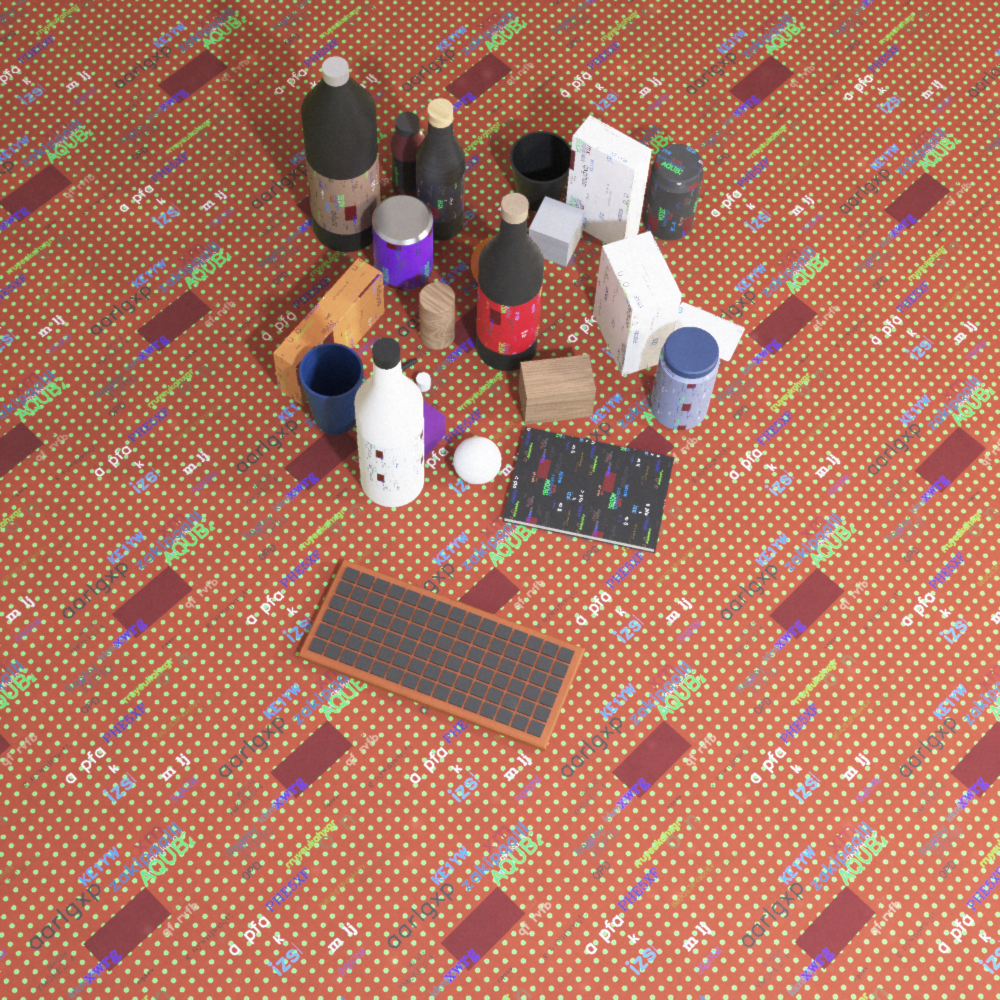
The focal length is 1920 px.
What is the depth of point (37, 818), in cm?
210.2
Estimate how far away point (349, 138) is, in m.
2.232
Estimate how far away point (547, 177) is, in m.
2.494
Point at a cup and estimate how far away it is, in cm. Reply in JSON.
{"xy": [332, 379], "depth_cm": 230.9}
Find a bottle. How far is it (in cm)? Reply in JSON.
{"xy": [390, 430], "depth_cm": 211.3}
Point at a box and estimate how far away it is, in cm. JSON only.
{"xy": [607, 180], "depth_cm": 234.3}
